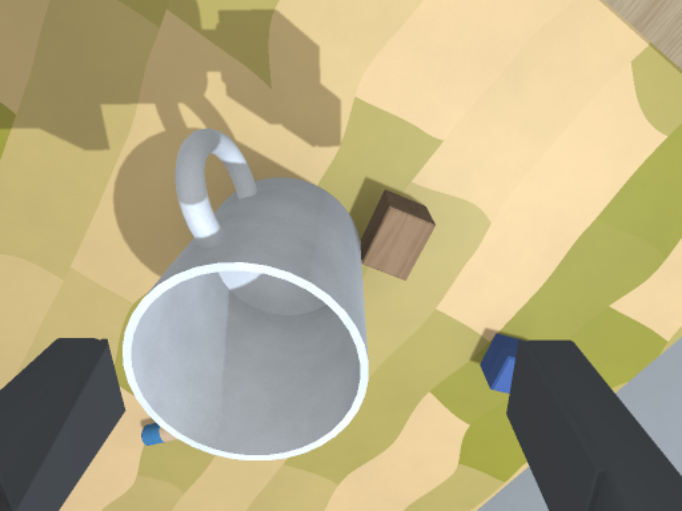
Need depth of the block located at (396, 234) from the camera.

Approximately 22.0 cm.

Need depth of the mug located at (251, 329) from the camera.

Approximately 25.1 cm.

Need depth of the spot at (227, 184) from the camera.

Approximately 24.3 cm.

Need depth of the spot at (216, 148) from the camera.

Approximately 18.1 cm.

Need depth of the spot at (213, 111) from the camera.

Approximately 22.7 cm.

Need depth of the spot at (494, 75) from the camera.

Approximately 21.8 cm.

